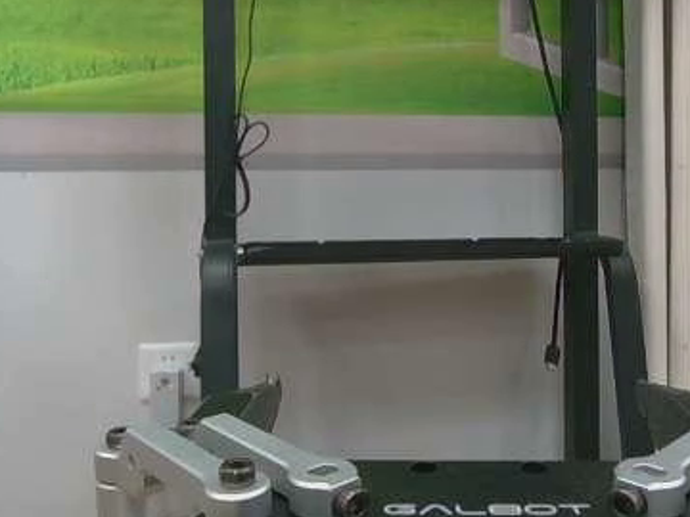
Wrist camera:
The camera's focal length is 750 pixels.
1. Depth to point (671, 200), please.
105.6 cm.
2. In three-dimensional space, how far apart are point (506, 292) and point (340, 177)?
32.0 cm.
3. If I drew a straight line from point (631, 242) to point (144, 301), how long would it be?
73.6 cm.
